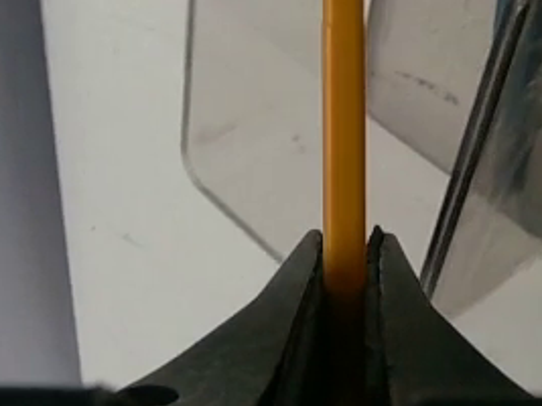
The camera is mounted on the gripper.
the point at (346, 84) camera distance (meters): 0.107
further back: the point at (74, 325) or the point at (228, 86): point at (74, 325)
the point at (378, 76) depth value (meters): 0.226
